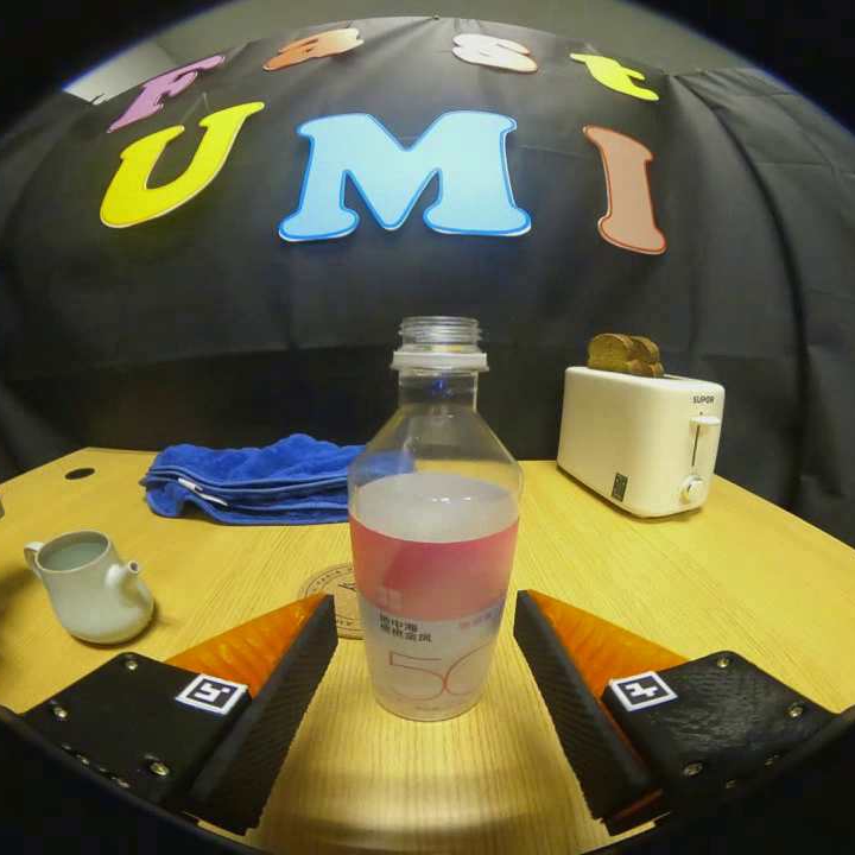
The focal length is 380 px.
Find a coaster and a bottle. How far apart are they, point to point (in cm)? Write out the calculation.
Coaster: at (335, 580), depth ≈ 25.8 cm
Bottle: at (436, 476), depth ≈ 10.6 cm
Difference across the image ≈ 12.6 cm
Depth difference = 25.8 - 10.6 = 15.2 cm
Total distance = √(difference across the image² + depth difference²) = √(12.6² + 15.2²) = 19.7 cm
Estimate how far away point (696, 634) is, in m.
0.17
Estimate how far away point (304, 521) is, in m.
0.35
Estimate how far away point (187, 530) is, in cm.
32.9
